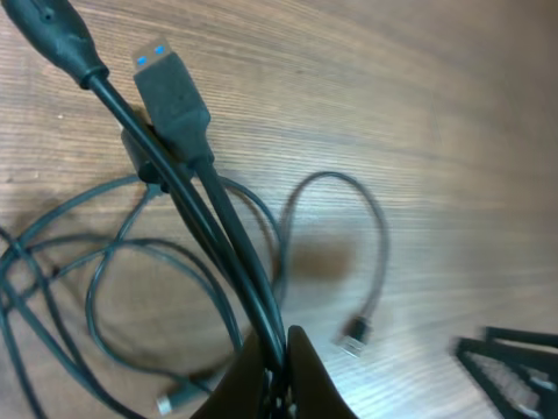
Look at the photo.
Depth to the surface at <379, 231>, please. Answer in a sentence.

The surface at <379, 231> lies at roughly 34.3 centimetres from the camera.

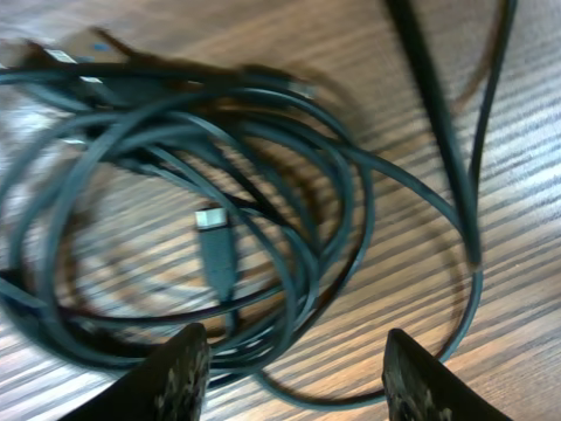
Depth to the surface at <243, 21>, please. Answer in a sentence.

The surface at <243, 21> lies at roughly 10.9 centimetres from the camera.

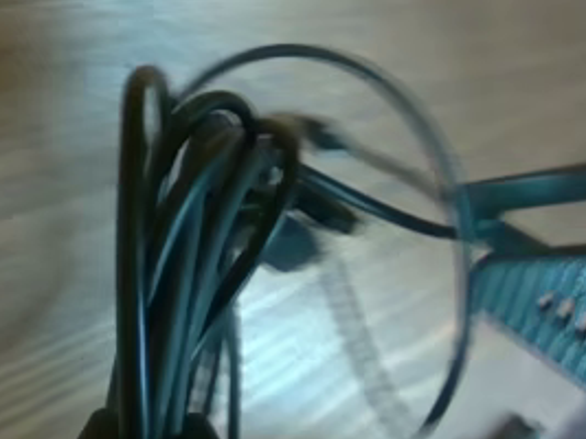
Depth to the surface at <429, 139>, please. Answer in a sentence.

The surface at <429, 139> lies at roughly 39.4 centimetres from the camera.

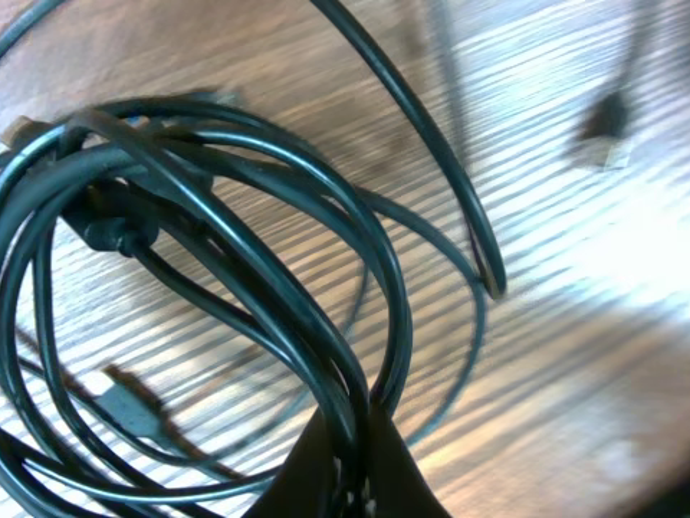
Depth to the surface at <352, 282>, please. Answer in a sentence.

The surface at <352, 282> lies at roughly 18.9 centimetres from the camera.

